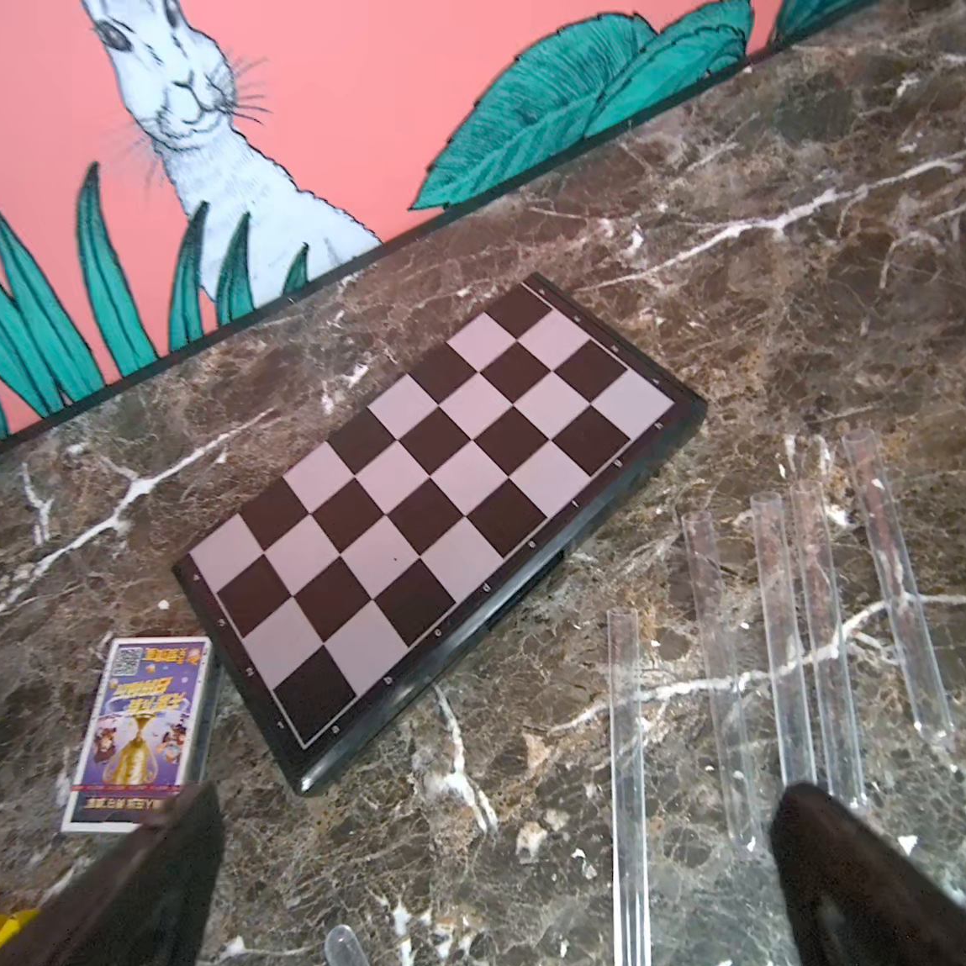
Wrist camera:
Work out how far the gripper fingertips are from the chessboard located at (437, 514). (in centimetres) Return JSON. Answer: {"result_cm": 21.9}
If the gripper moves 30 cm in the direction it points, is it still short of the printed card box located at (139, 733), or not? Return JSON. Answer: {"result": false}
Lateral shift needed to align the end effector with the printed card box located at (139, 733), in centimetres? Return JSON. Positive means left. Answer: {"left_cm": 17.9}
